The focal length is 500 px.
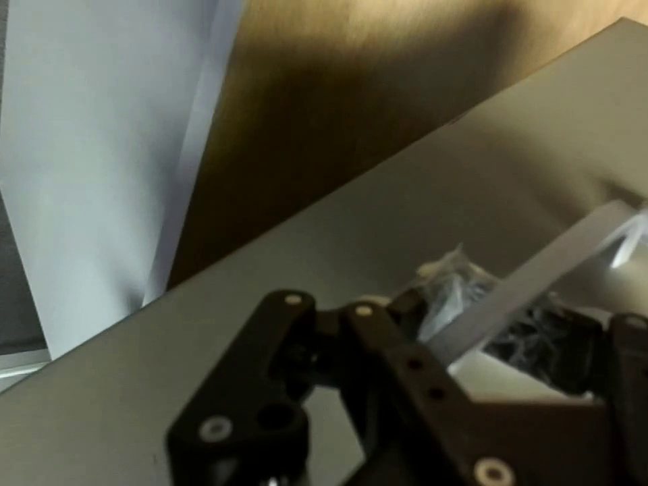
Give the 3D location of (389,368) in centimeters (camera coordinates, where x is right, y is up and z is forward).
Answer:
(1.3, -2.4, 9.5)

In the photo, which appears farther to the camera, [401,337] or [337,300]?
[337,300]

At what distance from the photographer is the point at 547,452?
81mm

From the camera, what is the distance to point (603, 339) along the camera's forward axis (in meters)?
0.119

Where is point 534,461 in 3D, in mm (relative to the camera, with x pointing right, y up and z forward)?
(33, -34, 75)

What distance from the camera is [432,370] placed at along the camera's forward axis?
0.093 meters

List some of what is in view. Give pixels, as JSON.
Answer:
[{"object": "metal handle", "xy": [551, 263]}]

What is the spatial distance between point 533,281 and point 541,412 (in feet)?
0.193

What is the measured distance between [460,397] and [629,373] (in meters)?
0.035

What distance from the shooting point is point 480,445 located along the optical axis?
72mm

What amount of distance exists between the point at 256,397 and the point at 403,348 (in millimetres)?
31

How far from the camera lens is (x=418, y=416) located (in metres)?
0.083

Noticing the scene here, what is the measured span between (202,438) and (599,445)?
2.59 inches

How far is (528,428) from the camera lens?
0.280 feet

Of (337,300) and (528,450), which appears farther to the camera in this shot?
(337,300)

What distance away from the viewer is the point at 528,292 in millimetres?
137

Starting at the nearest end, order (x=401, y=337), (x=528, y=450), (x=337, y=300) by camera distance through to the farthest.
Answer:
(x=528, y=450), (x=401, y=337), (x=337, y=300)

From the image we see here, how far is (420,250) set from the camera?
19.0 centimetres
